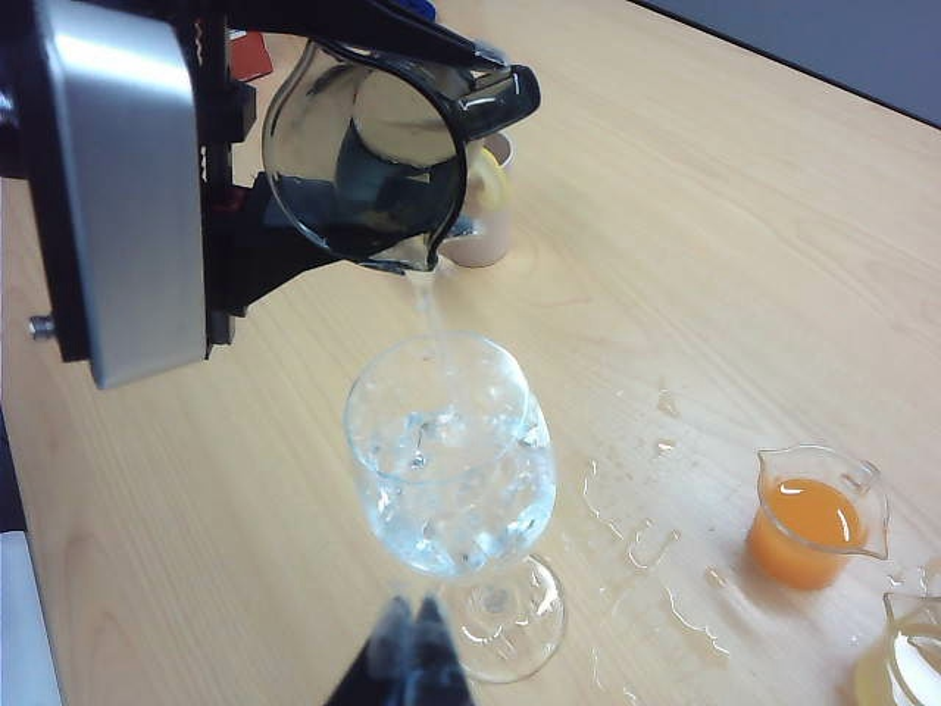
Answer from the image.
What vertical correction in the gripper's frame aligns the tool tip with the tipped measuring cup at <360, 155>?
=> up by 2.6 centimetres
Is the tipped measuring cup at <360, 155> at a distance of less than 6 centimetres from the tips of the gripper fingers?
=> no
